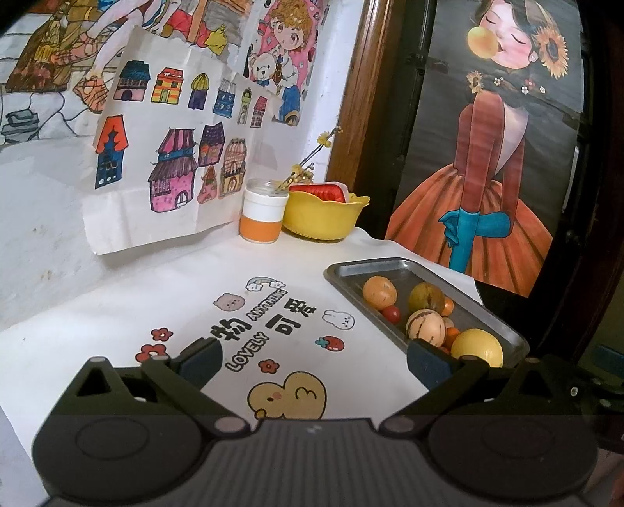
**Question:** Estimate how far the spot at pixel x=212, y=149 lies from the counter at pixel x=117, y=312 in the physical scene. Give it in m.
**Answer:** approx. 0.262m

**Question:** Given the spot at pixel x=518, y=293 and the spot at pixel x=93, y=297, return the one closer to the camera.
**Answer:** the spot at pixel x=93, y=297

**Question:** What is the distance between the spot at pixel x=317, y=168 and the spot at pixel x=428, y=373, measured point to point in m?
**Answer:** approx. 0.697m

**Question:** I want to know how far the counter at pixel x=117, y=312 is from the camera. Give it in m.
**Answer:** approx. 0.250m

**Question:** Between the spot at pixel x=317, y=168 and the spot at pixel x=87, y=413, which is at greater depth?
**Answer:** the spot at pixel x=317, y=168

